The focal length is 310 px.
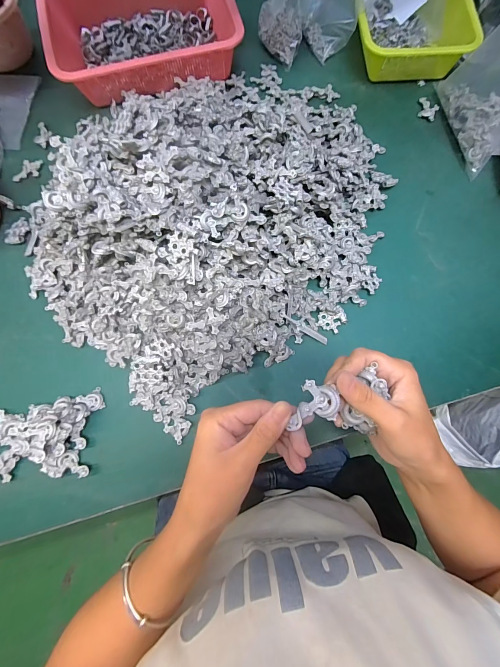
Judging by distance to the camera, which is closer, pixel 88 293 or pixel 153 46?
pixel 88 293

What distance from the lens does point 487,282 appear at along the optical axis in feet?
1.42

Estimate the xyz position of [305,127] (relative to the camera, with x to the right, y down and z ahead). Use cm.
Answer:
(8.3, -30.0, 43.1)

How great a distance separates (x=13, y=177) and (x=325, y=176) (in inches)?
19.62

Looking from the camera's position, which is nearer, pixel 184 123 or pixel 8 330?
pixel 184 123

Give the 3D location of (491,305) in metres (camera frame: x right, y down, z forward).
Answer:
(0.353, -0.042, 0.427)

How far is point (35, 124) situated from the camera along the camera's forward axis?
53.7 cm

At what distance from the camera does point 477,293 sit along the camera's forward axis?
17.07 inches

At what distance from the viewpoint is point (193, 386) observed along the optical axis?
41.9 centimetres

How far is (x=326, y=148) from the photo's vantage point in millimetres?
475

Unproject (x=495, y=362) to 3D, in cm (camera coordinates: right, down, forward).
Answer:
(33.8, 3.8, 40.7)

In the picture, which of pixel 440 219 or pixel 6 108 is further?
pixel 6 108

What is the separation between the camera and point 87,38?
1.829 feet

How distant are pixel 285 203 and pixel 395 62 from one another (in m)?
0.43

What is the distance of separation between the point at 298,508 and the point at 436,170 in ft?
1.81

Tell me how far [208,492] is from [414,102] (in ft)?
2.24

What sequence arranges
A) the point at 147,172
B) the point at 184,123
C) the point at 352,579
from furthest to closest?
the point at 184,123, the point at 147,172, the point at 352,579

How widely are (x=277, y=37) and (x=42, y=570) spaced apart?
57.64 inches

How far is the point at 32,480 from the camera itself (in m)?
0.42

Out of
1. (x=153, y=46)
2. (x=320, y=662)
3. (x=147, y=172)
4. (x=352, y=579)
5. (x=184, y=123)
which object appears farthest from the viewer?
(x=153, y=46)

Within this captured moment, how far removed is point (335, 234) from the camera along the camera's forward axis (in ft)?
1.48

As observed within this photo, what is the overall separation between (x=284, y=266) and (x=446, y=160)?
37.5 cm

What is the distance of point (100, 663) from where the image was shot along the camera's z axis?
0.27 meters
